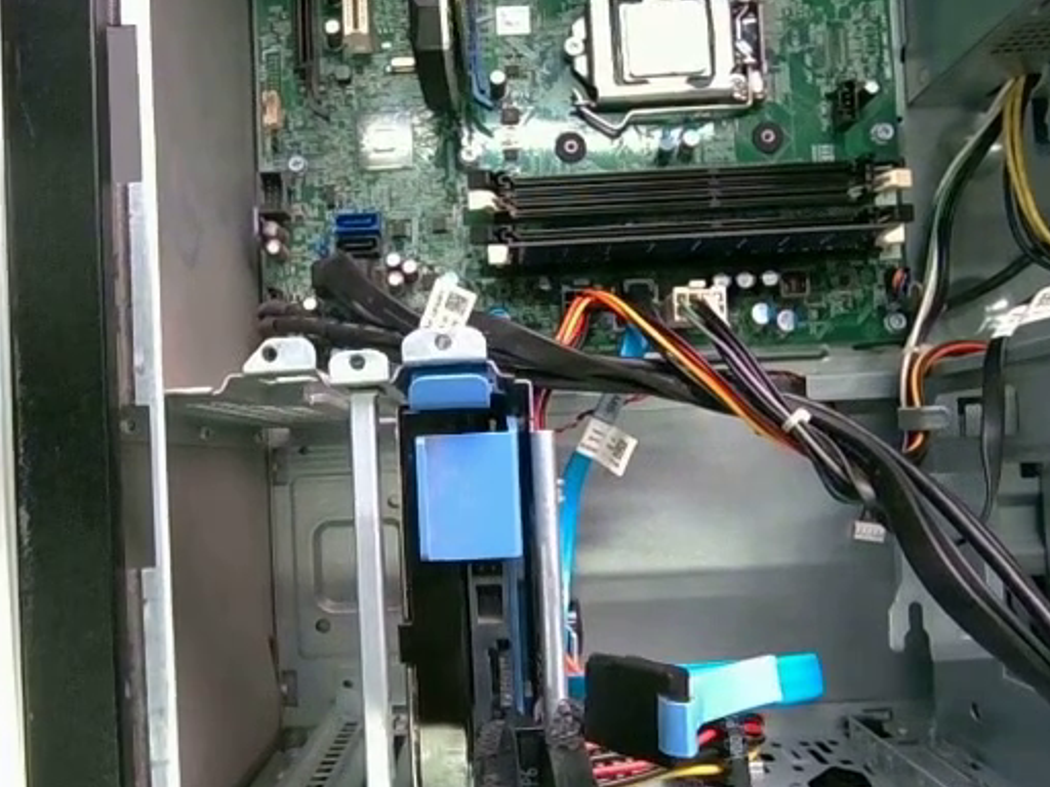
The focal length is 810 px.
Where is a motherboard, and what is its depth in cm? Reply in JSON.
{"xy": [653, 121], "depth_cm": 30.7}
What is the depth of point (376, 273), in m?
0.29
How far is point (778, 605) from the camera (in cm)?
31.9
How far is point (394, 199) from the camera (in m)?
0.31
